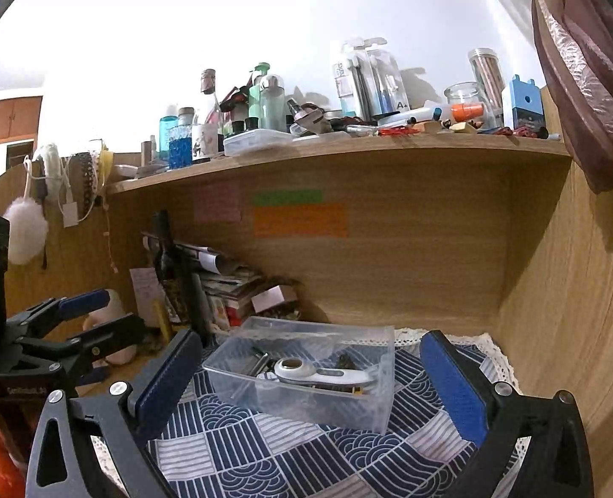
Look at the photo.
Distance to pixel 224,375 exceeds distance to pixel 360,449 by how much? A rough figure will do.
~7 centimeters

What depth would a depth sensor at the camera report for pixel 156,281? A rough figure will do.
~52 centimeters

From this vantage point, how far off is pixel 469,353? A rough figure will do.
~36 centimeters

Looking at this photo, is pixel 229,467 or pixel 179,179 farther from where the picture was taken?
Pixel 179,179

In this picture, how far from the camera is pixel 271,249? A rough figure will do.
~57 centimeters

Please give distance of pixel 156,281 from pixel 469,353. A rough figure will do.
~65 centimeters

